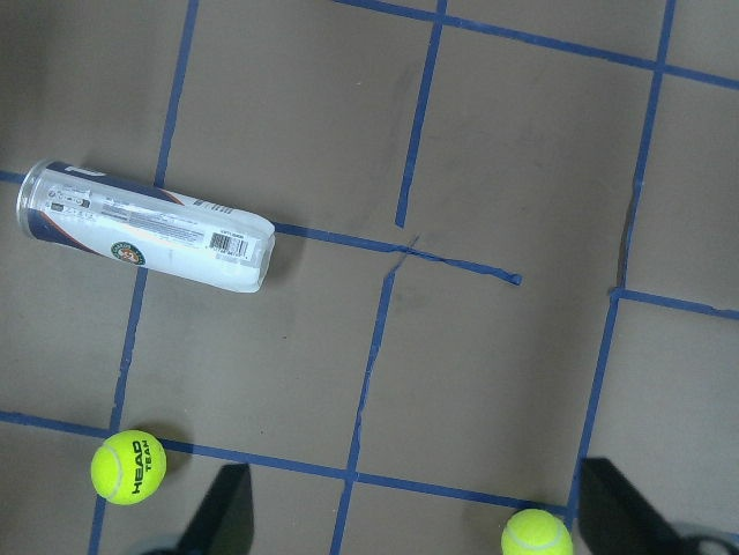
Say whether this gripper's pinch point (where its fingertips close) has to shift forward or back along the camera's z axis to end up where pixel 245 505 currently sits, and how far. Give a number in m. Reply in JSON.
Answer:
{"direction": "back", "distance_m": 0.021}

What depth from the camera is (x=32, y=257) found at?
53.6cm

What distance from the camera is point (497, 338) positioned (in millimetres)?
565

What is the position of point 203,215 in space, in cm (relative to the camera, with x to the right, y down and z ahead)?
(-14.8, -5.7, 47.7)

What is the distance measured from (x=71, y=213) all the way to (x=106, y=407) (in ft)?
0.676

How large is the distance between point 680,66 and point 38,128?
0.659 meters

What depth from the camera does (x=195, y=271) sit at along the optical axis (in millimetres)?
481

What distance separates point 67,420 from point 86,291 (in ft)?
0.437

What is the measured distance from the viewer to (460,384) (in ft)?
1.857

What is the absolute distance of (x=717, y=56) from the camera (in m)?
0.559

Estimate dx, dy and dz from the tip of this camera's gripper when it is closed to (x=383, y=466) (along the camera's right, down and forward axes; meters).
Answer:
(0.002, 0.140, 0.407)

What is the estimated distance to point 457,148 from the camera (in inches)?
21.69

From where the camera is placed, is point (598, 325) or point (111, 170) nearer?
point (111, 170)

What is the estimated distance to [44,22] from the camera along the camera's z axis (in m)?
0.523

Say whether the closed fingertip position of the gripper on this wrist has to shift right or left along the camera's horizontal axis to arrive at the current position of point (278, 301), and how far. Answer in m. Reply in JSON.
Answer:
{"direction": "left", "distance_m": 0.107}

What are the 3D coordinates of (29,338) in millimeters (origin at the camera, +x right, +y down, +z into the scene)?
(-345, 59, 540)

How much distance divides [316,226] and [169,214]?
0.475 feet

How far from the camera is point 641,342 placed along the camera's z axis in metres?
0.574

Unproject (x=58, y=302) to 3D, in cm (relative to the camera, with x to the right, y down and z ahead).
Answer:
(-31.5, 2.3, 53.9)

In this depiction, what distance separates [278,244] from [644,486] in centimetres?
47.4

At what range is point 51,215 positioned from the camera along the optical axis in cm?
46.5

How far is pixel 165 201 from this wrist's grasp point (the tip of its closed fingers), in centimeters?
39.4

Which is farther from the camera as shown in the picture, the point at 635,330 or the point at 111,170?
the point at 635,330

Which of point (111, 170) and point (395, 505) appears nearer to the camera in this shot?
point (111, 170)

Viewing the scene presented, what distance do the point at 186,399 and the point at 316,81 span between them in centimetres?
35.0
